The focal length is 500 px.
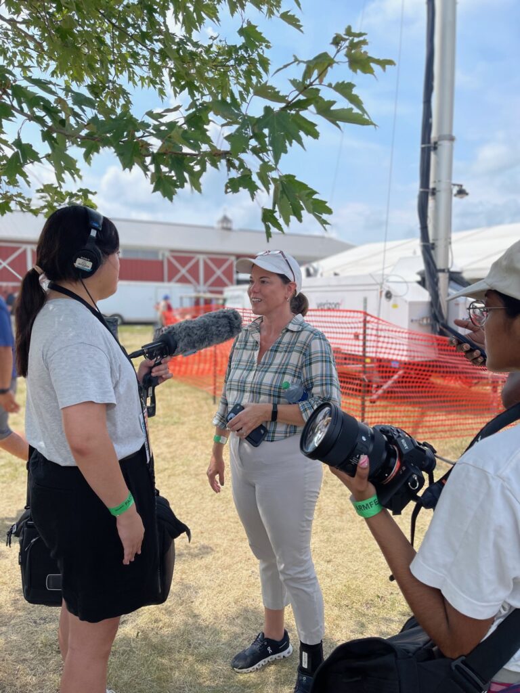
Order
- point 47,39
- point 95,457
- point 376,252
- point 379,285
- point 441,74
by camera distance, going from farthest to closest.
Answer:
point 376,252 > point 379,285 > point 441,74 > point 47,39 > point 95,457

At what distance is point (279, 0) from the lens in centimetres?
223

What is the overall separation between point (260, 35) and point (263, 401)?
1.68m

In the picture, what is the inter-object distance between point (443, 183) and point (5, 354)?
681 cm

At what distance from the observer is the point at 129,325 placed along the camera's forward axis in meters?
32.3

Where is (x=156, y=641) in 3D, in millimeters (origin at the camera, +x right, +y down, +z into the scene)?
(-609, 1732, 2926)

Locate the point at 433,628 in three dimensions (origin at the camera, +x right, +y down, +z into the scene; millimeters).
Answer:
(406, 660, 1168)

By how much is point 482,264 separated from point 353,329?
2889 mm

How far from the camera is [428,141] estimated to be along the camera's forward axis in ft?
25.1

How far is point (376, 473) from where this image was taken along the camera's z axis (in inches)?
52.2

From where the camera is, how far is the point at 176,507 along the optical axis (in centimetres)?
488

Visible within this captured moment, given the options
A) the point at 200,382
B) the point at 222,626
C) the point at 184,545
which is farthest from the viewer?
the point at 200,382

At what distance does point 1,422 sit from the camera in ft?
12.4

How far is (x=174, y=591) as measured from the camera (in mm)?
3463

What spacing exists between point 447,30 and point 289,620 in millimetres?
8137

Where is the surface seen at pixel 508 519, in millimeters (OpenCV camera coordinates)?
(519, 362, 1044)

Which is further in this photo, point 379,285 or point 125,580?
point 379,285

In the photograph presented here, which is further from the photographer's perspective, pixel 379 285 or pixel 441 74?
pixel 379 285

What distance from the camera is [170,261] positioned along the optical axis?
3950 cm

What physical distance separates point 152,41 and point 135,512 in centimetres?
225

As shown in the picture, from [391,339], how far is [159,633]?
21.1 feet

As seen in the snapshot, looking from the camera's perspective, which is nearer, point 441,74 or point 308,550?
point 308,550

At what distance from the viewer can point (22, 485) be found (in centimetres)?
525
